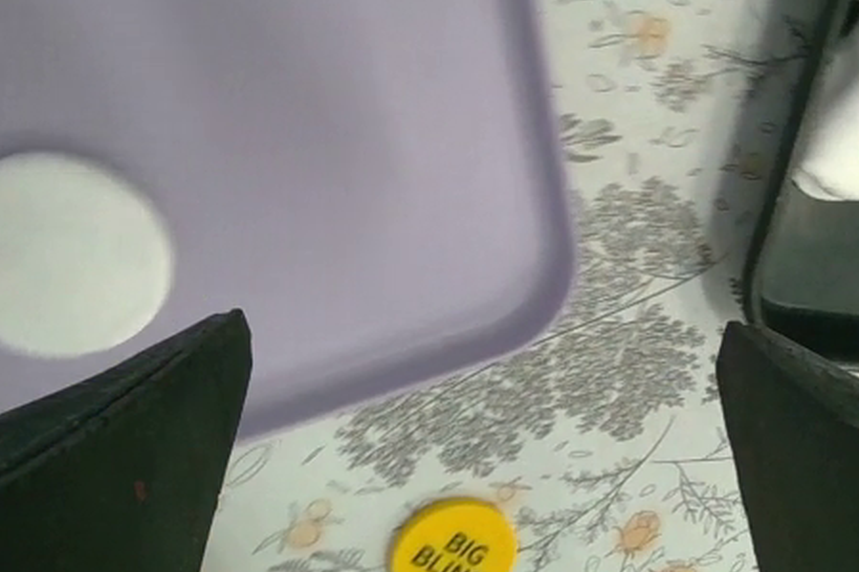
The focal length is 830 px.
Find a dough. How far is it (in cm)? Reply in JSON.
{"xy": [50, 251], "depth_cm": 24.0}
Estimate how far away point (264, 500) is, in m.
0.291
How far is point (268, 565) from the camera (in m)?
0.299
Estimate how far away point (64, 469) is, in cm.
8.7
